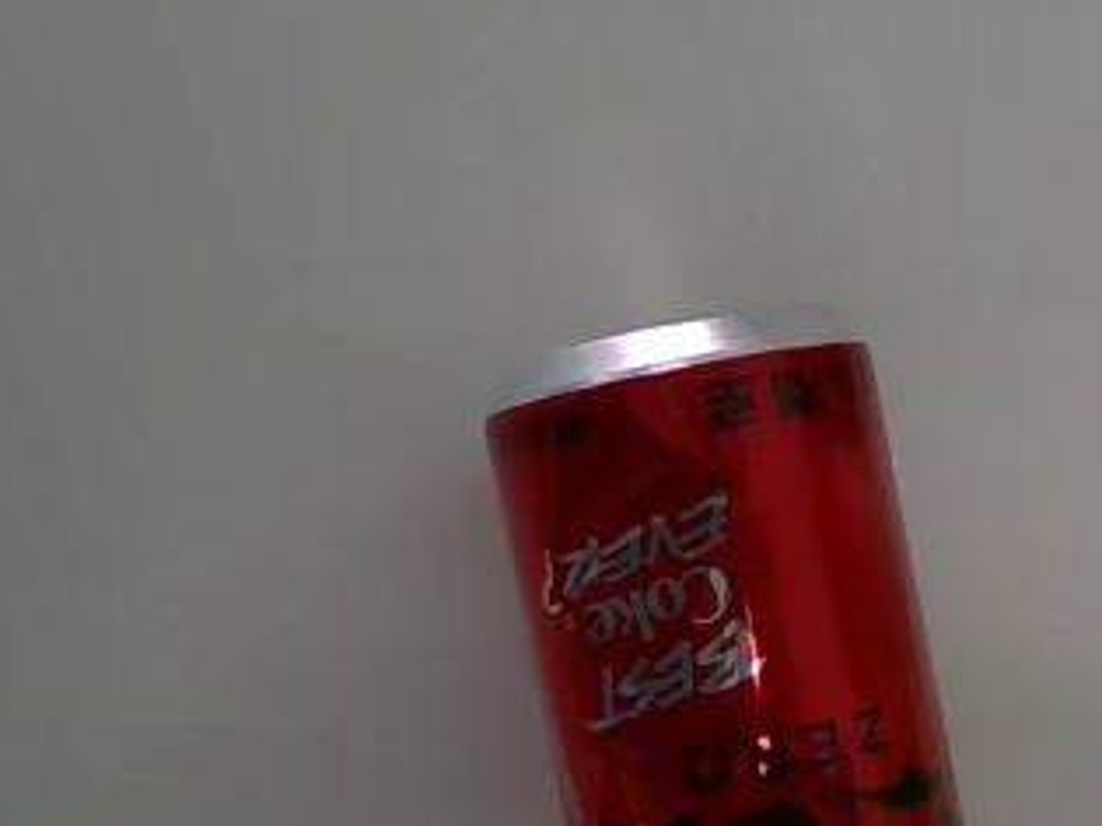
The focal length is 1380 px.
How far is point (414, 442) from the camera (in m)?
0.207
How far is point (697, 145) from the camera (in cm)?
21.9
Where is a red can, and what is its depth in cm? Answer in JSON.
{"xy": [715, 579], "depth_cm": 16.0}
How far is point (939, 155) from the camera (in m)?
0.227
